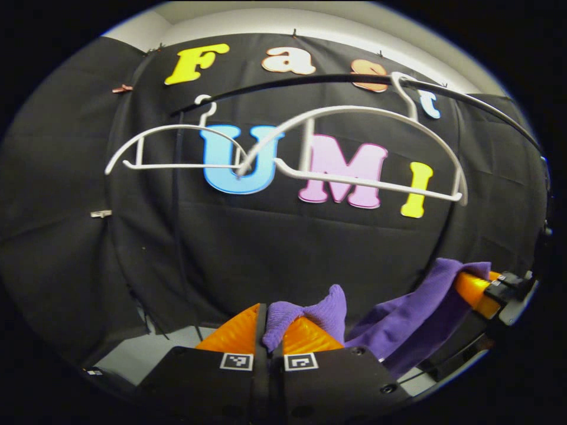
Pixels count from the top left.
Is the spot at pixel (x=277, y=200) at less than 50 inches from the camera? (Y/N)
Y
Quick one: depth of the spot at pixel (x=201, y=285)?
Relative to the camera, the spot at pixel (x=201, y=285) sits at a depth of 31.2 inches.
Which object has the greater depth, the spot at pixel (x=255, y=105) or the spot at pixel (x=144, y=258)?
As for the spot at pixel (x=255, y=105) and the spot at pixel (x=144, y=258), the farther away is the spot at pixel (x=144, y=258).
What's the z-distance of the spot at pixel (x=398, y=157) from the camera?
In this image, the depth of the spot at pixel (x=398, y=157) is roughly 25.9 inches.
